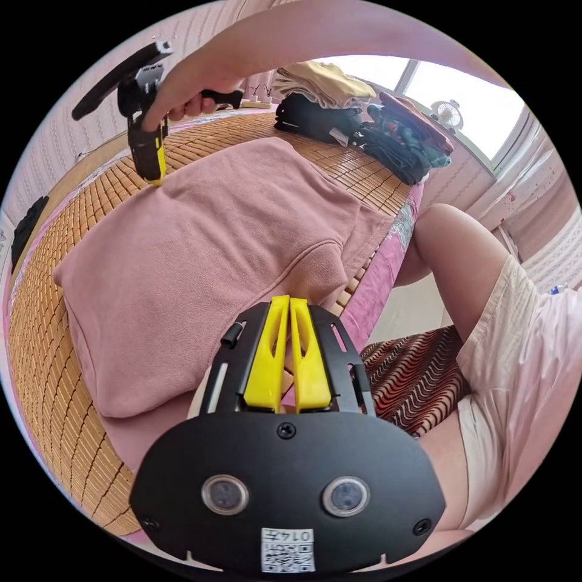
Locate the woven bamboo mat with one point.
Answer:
(42, 339)

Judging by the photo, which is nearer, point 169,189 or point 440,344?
point 169,189

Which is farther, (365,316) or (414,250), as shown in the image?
(414,250)

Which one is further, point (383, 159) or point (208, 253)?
point (383, 159)

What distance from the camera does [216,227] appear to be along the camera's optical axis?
0.658 feet

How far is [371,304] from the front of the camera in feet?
0.817

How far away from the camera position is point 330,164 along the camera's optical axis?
0.393 meters

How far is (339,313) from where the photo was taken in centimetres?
21.5

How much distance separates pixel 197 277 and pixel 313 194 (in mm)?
238

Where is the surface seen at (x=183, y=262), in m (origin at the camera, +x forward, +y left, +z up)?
(0.171, 0.126, 0.039)

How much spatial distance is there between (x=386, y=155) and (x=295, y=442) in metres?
0.821

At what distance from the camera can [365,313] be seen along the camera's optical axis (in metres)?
0.240

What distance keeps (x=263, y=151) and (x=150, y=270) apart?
29.5 centimetres

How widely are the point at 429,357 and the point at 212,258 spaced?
0.521 meters

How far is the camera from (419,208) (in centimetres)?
46.4

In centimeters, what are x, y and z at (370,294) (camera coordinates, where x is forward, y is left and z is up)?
(25.0, -12.1, 0.3)

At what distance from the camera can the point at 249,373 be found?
7.0cm

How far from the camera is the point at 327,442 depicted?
0.138 ft
